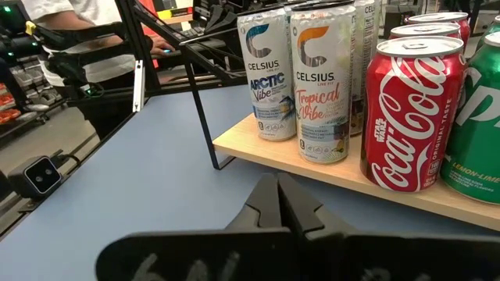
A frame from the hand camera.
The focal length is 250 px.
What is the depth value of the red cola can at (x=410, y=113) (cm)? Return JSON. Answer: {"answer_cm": 18.4}
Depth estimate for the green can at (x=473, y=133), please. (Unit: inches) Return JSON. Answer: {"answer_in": 7.4}
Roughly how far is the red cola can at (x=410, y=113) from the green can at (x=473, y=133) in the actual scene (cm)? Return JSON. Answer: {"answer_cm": 5.1}
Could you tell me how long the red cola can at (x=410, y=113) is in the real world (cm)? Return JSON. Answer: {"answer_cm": 12.6}
